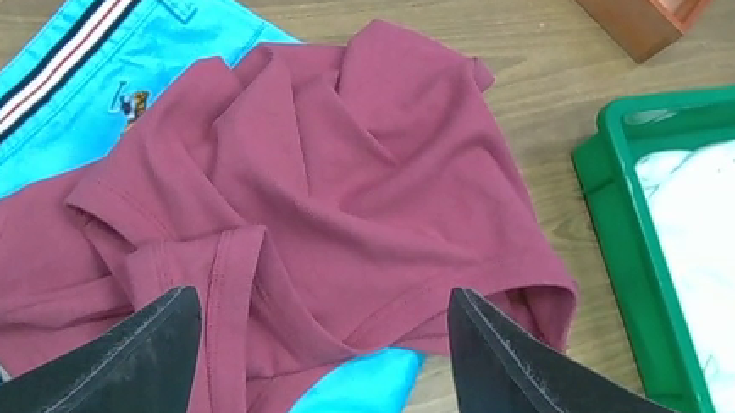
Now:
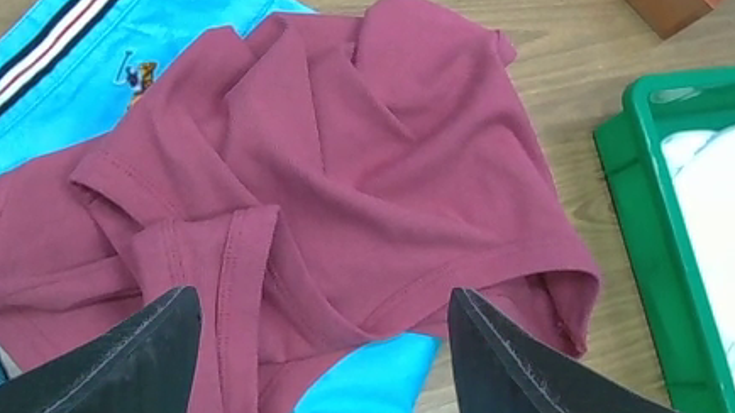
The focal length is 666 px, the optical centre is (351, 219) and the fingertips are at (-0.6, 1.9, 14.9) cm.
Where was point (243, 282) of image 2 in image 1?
[231, 300]
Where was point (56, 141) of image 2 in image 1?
[53, 167]
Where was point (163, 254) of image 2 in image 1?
[155, 273]
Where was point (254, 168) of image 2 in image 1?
[242, 191]
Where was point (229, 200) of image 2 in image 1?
[217, 221]
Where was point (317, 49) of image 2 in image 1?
[302, 78]
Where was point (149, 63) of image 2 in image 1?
[142, 92]
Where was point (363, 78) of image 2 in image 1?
[346, 105]
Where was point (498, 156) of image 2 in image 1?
[476, 177]
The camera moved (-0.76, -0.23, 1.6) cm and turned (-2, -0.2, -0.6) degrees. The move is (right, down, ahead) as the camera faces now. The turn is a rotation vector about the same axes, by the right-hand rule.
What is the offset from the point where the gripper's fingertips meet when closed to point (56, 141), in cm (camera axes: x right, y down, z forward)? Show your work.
Same point in image 1: (53, 167)
Lens distortion: small
With the camera's turn undone = (53, 167) rotated by (2, 0.2, 0.6) degrees = (55, 141)
Disparity in x = 55 - 56 = -1 px, too small to triangulate
Depth ≈ 33.0 cm
Right of the camera = (x - centre x) * depth / focal length = (56 - 351) * 33.0 / 666 = -14.6 cm
Down from the camera = (y - centre y) * depth / focal length = (141 - 219) * 33.0 / 666 = -3.9 cm
From the fingertips = (right, down, depth) - fingertips = (-14.6, -3.9, 33.0) - (-0.6, 1.9, 14.9) = (-14.0, -5.8, 18.1) cm
Would the fingertips close on that exact spot? no
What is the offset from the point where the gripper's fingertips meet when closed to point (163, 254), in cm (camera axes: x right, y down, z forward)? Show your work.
Same point in image 1: (155, 273)
Lens distortion: small
With the camera's turn undone = (155, 273) rotated by (2, 0.2, 0.6) degrees = (158, 248)
Disparity in y = 248 - 254 = -6 px, too small to triangulate
Depth ≈ 29.1 cm
Right of the camera = (x - centre x) * depth / focal length = (163 - 351) * 29.1 / 666 = -8.2 cm
Down from the camera = (y - centre y) * depth / focal length = (254 - 219) * 29.1 / 666 = 1.5 cm
From the fingertips = (right, down, depth) - fingertips = (-8.2, 1.5, 29.1) - (-0.6, 1.9, 14.9) = (-7.6, -0.4, 14.2) cm
Would the fingertips close on that exact spot? no
